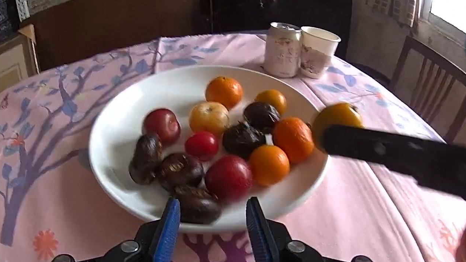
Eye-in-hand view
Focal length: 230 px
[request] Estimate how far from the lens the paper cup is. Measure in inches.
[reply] Roughly 12.8in from the viewpoint.
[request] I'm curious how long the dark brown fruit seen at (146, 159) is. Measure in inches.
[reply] About 1.8in, I think.
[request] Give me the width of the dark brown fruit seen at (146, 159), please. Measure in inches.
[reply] It measures about 0.9in.
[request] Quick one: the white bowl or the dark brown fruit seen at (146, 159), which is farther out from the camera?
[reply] The white bowl is the farther one.
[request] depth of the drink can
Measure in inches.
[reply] Its depth is about 12.8in.
